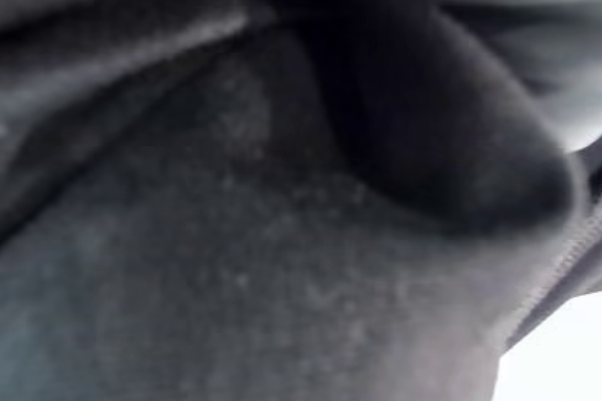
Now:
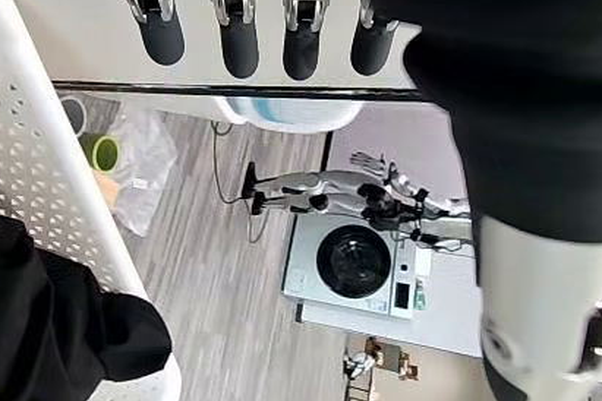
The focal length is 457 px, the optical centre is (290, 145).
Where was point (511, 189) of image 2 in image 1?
on the gripper
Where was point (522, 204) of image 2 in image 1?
on the gripper
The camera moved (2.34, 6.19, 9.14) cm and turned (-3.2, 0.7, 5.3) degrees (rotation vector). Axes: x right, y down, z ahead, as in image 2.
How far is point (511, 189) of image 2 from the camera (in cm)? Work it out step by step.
Match in image 1: it moves with the camera, so can't triangulate
Depth by eye ≈ 8.7 cm
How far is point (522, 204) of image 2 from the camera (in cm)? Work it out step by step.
Match in image 1: it moves with the camera, so can't triangulate
Depth by eye ≈ 9.0 cm
